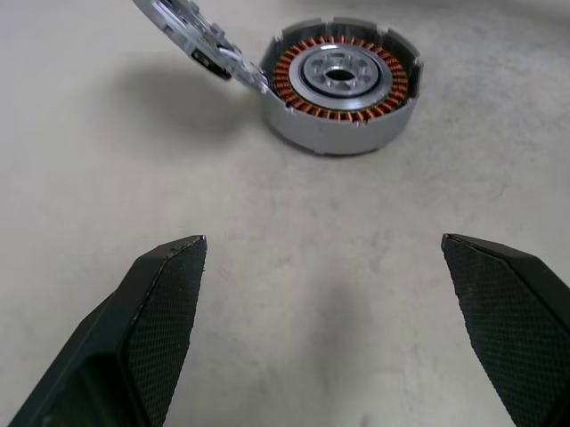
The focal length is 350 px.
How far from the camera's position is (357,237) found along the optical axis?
0.137m

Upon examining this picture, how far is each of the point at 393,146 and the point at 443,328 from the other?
8.3cm

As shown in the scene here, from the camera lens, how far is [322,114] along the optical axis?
0.148 metres

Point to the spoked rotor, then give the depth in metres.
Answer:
(342,75), 0.160 metres

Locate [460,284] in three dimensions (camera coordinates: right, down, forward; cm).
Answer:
(4.5, 1.8, 8.9)

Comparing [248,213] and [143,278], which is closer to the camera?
[143,278]

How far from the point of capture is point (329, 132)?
14.3cm

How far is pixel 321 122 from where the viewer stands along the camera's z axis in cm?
13.9

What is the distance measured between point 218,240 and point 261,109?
71 mm

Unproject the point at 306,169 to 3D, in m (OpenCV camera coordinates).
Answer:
(0.010, -0.020, 0.154)

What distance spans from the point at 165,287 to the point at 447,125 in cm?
14.8

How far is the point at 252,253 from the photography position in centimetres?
13.4

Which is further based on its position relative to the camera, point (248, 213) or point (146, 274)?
point (248, 213)

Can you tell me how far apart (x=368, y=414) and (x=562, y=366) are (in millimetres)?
60

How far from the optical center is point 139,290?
0.065m

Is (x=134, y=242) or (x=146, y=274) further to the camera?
(x=134, y=242)

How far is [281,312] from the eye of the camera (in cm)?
12.2

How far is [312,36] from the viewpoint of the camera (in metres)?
0.172
